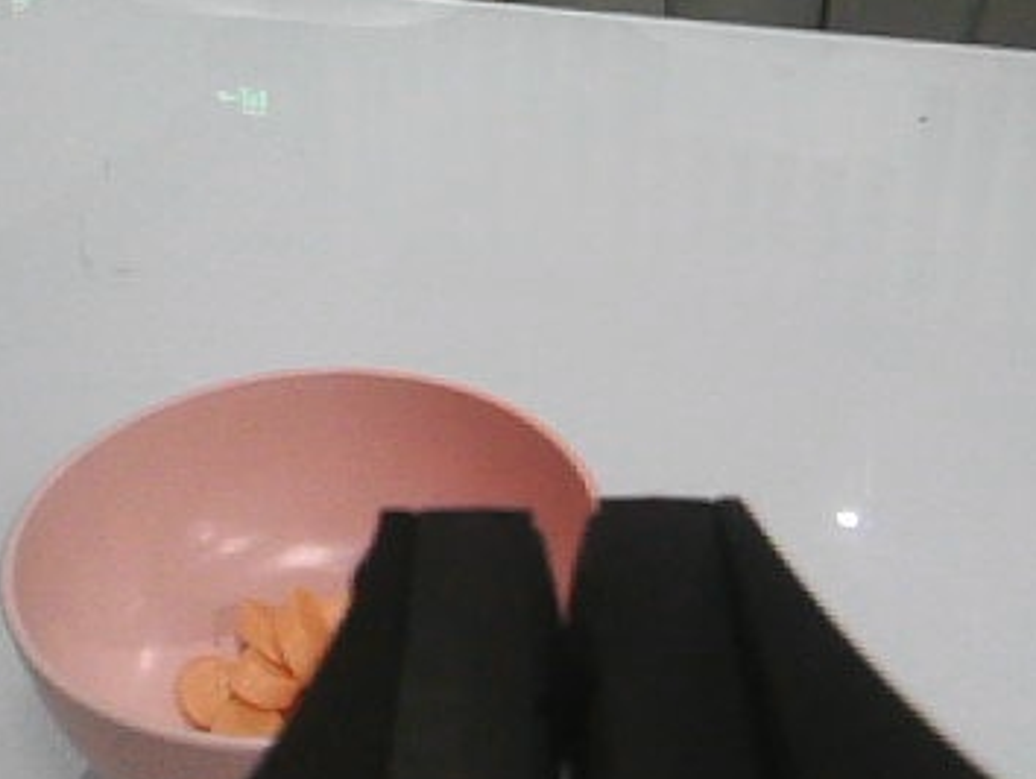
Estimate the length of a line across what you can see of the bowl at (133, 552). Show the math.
Real span ≈ 13.2 cm
Edge pixels: (47, 701), (507, 405)
Span in pixels = √((507 − 47)² + (701 − 405)²) = 547 px
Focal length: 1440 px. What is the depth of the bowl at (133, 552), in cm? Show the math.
Depth = focal length × real span / span in pixels = 1440 × 13.2 / 547 = 34.7 cm
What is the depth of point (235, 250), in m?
0.587
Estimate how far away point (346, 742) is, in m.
0.083
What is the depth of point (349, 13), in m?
0.882
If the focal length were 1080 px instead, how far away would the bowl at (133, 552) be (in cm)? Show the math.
Depth = focal length × real span / span in pixels = 1080 × 13.2 / 547 = 26.1 cm
